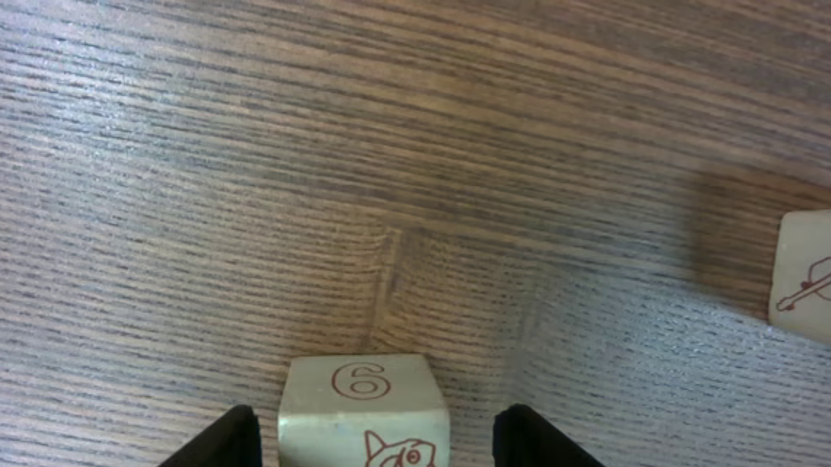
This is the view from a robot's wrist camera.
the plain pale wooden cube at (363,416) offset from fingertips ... left 0.003 m; up 0.011 m; back 0.008 m
